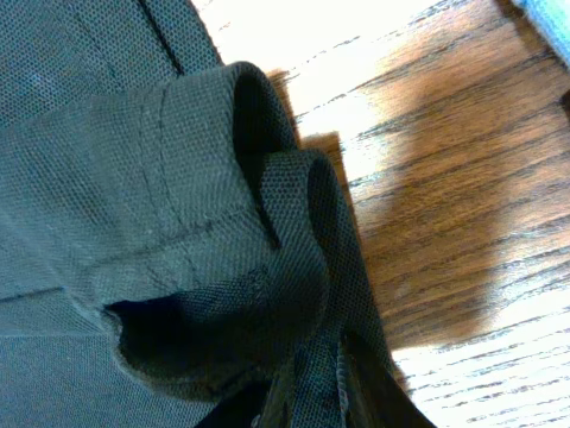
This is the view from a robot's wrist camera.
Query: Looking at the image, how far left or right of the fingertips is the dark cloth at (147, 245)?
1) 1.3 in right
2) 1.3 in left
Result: 2)
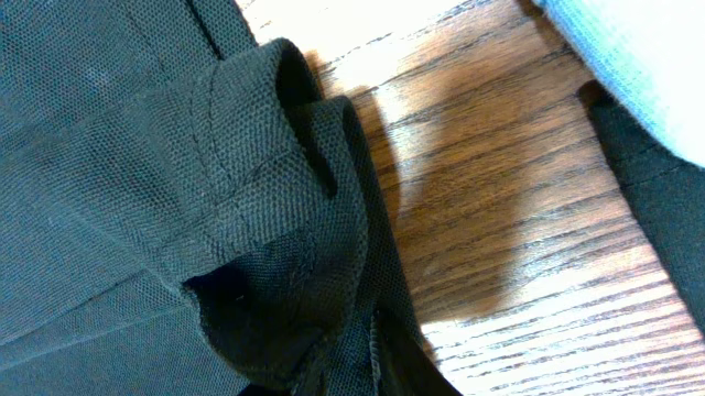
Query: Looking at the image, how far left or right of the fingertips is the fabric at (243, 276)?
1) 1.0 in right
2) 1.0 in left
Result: 2)
